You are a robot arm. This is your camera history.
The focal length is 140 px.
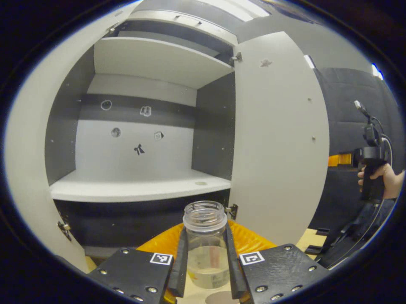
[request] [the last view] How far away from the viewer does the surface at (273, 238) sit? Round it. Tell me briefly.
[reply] 25cm or so.
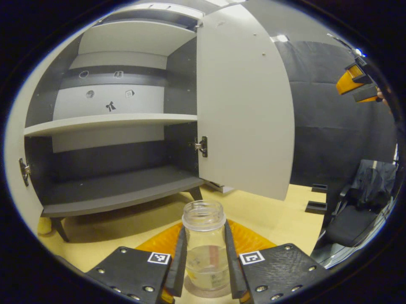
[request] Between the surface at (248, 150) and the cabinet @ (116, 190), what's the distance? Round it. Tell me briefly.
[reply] approx 37cm
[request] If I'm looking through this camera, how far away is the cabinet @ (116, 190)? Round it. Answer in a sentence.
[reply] I'd say 32cm.
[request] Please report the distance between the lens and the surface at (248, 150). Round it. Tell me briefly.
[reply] Around 27cm.
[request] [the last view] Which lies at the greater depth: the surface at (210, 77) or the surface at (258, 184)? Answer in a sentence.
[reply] It's the surface at (210, 77).
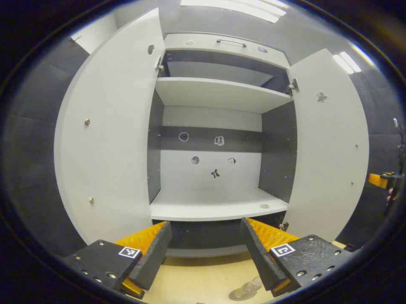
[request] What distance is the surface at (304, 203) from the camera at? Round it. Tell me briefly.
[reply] Roughly 31cm from the viewpoint.
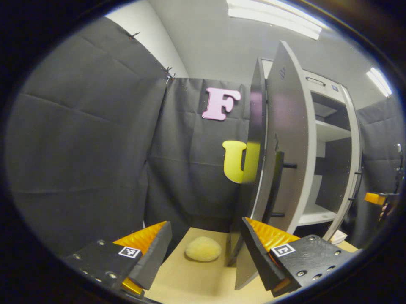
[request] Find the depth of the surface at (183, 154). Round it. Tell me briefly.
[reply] Close to 101cm.
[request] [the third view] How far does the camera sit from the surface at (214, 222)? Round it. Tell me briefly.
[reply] 63cm or so.
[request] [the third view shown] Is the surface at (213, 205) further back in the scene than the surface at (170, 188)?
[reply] no
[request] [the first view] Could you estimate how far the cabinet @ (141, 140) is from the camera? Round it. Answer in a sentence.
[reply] The depth is 49cm.
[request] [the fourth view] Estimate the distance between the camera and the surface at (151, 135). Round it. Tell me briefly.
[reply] About 101cm.
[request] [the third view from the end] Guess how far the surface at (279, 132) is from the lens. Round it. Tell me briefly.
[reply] Maybe 22cm.
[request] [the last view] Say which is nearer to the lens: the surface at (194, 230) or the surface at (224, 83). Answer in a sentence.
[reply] Pretty sure it's the surface at (194, 230).
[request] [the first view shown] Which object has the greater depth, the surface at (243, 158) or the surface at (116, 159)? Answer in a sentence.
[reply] The surface at (116, 159) is more distant.
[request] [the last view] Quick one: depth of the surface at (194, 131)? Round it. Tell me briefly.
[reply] Around 104cm.
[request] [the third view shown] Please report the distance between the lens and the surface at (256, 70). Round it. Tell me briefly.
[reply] Looks like 47cm.
